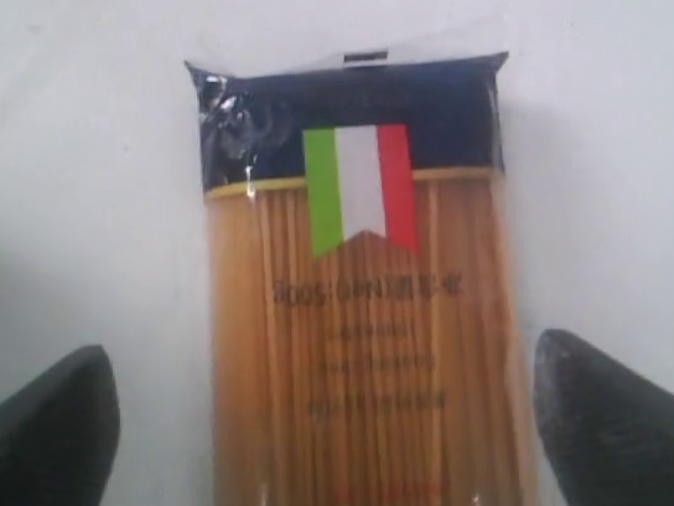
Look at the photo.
**Estimate how far from the lens point x=217, y=489 is.**
Close to 0.167 m.

**Tell me if point x=52, y=299 is beyond 0.4 m from the camera. (yes/no)**
no

**For the log: distance between point x=395, y=24 and point x=217, y=489?**
About 0.151 m, straight-line.

**For this image, determine the depth of point x=222, y=318.**
It's about 0.169 m away.

**Please tell me the depth of point x=465, y=114 as seen from the camera.**
I'd estimate 0.174 m.

